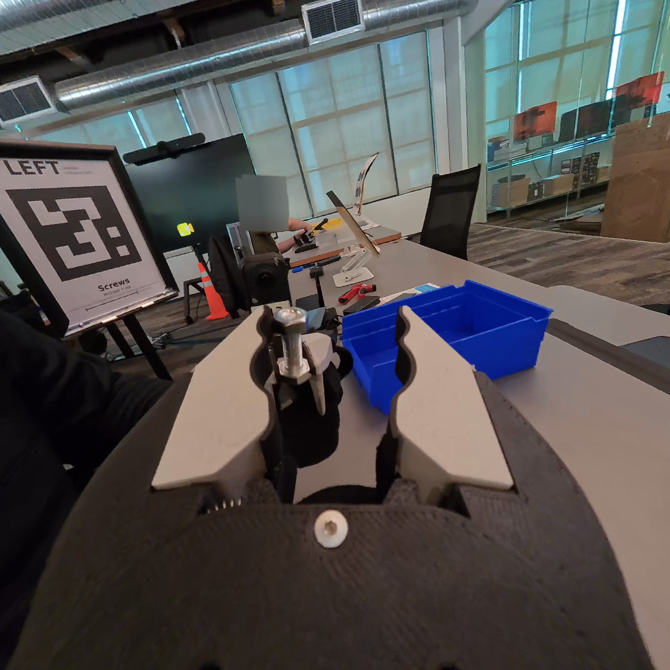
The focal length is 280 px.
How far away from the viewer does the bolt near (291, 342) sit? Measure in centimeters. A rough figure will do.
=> around 14 centimeters
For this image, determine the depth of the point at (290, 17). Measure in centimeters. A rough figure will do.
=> around 355 centimeters
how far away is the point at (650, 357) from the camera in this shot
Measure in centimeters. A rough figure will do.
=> around 42 centimeters
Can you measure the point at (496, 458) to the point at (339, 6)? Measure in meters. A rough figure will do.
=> around 4.91 meters
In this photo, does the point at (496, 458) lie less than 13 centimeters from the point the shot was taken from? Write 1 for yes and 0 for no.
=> 1
